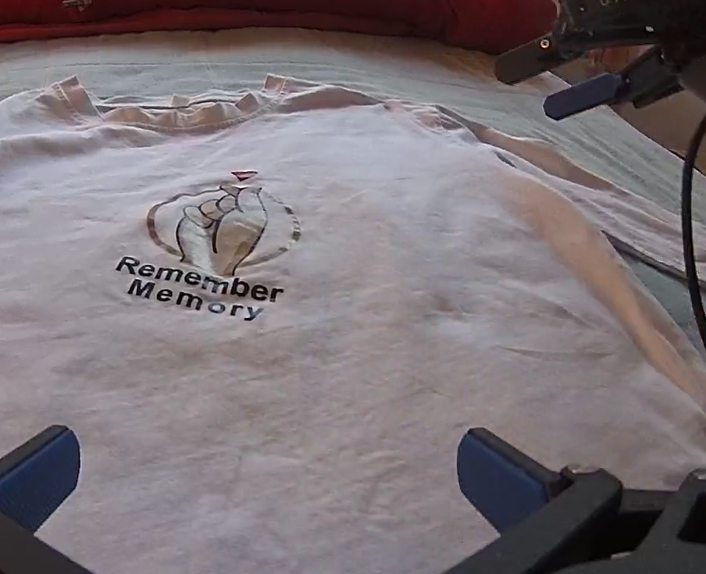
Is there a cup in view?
No, there is no cup in view.

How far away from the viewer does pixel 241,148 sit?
379 mm.

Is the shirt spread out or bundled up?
The shirt is spread out flat.

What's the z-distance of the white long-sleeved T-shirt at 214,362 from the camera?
216 mm.

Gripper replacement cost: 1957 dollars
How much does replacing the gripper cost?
Replacing the gripper costs 1957 dollars.

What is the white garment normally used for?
Wearing on the upper body.

